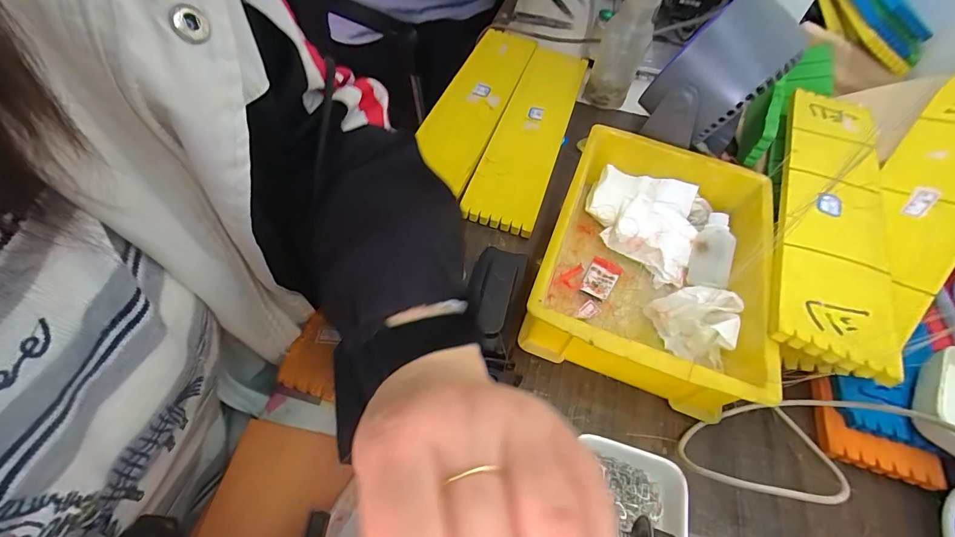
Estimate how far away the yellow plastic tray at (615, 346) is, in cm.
37.8
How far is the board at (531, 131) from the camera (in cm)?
52.7
